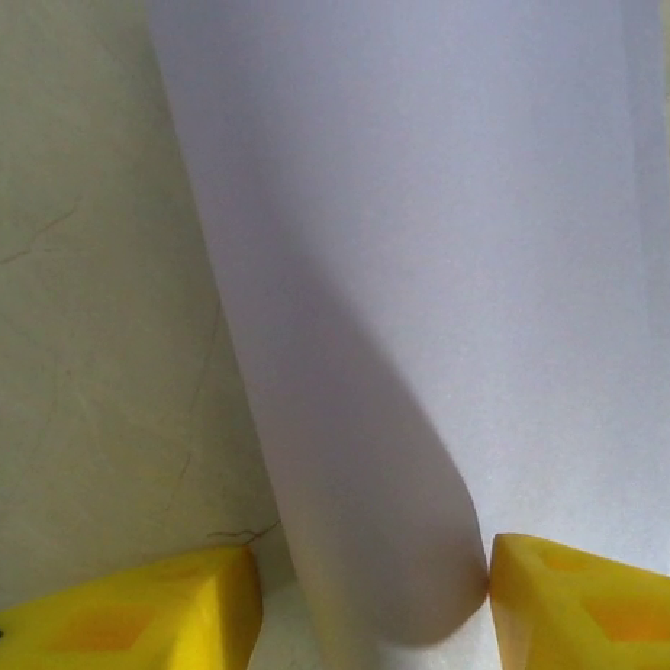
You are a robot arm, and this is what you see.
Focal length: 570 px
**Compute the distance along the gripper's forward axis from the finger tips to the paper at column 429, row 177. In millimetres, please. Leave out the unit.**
24

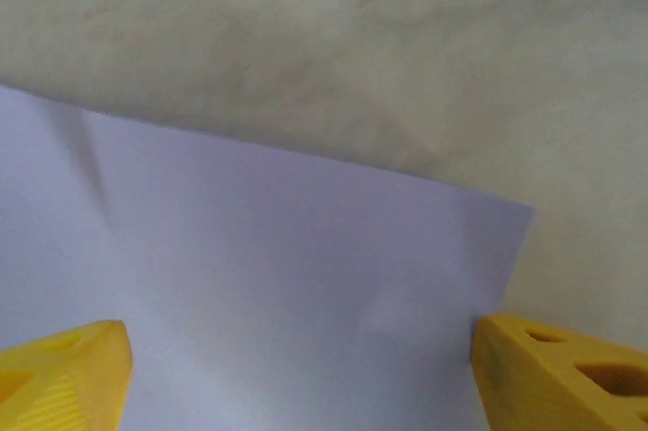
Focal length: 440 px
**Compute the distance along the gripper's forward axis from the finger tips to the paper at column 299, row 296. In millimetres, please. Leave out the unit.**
12

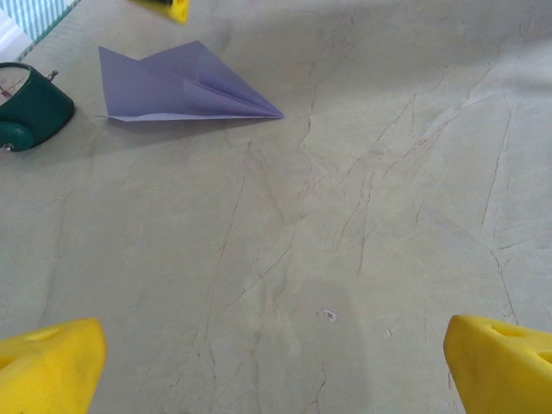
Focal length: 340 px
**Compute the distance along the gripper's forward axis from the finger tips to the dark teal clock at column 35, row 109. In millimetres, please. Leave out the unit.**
289

